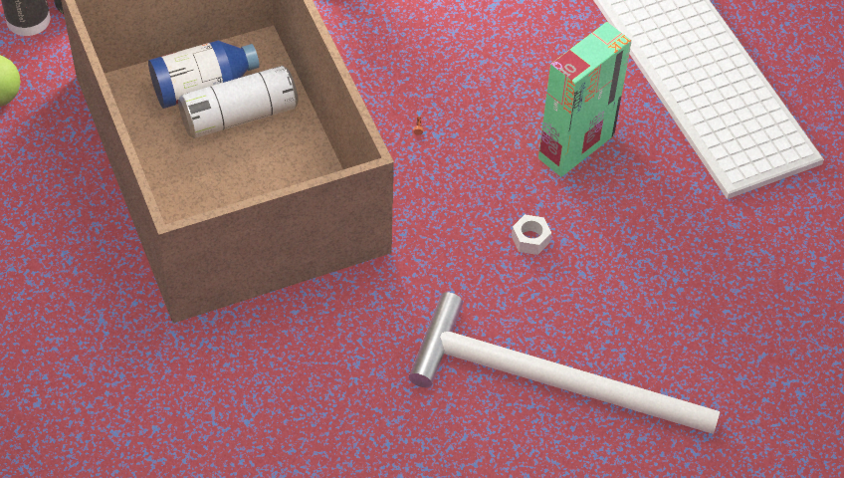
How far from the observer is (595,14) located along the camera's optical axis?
2.280m

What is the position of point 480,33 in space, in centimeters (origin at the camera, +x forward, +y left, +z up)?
(225.6, -7.2, 25.6)

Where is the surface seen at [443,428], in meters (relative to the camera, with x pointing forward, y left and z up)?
(1.933, -0.023, -0.202)

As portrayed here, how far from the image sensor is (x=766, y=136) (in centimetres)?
215.2

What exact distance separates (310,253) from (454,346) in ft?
0.623

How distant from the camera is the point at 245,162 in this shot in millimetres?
2126

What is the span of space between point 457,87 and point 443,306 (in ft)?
1.102

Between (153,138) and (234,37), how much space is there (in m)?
0.182

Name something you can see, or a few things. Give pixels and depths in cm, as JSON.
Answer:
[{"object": "can", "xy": [238, 102], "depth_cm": 211.8}, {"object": "keyboard", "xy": [714, 92], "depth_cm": 219.0}]

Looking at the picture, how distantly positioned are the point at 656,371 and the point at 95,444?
60.9 cm

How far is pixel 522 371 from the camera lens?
1955 mm

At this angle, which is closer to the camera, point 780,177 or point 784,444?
point 784,444

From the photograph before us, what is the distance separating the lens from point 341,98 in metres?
2.018

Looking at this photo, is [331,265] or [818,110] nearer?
[331,265]

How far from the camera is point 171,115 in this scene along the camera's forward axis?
7.101ft

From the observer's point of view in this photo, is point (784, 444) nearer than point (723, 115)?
Yes

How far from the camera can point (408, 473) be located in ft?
6.238

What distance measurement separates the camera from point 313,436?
6.310 feet
